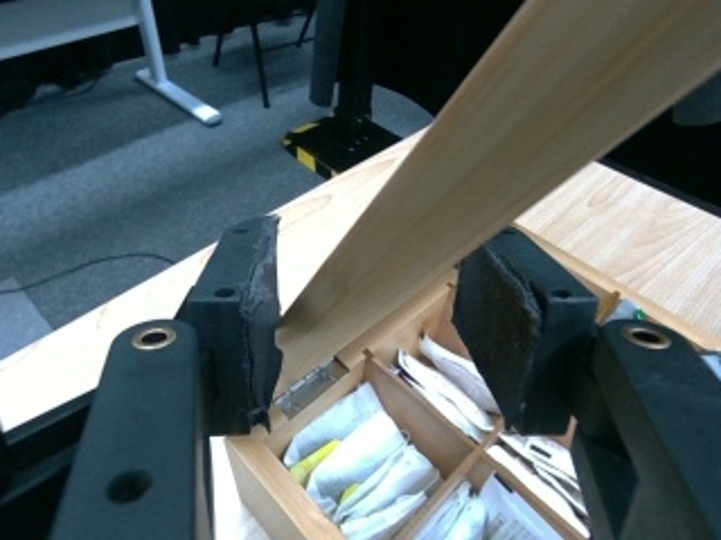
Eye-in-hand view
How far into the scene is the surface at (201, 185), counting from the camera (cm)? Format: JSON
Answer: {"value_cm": 150.1}
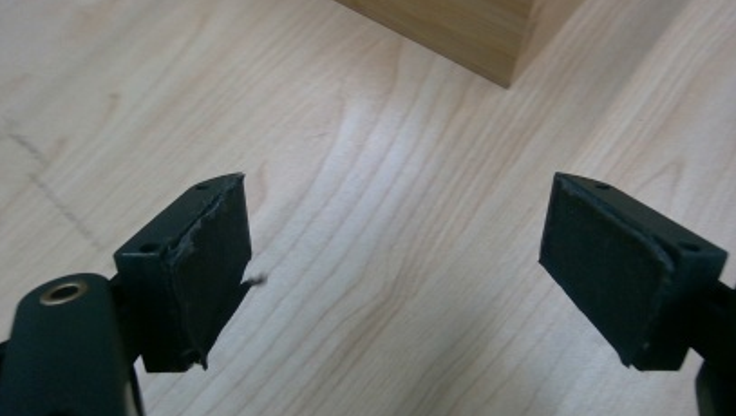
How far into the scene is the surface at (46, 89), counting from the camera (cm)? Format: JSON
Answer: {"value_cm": 20.7}
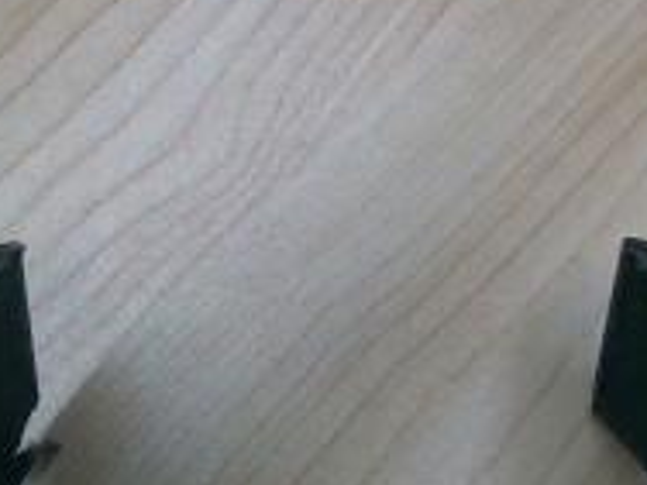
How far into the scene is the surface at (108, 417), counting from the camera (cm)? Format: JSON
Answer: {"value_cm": 10.2}
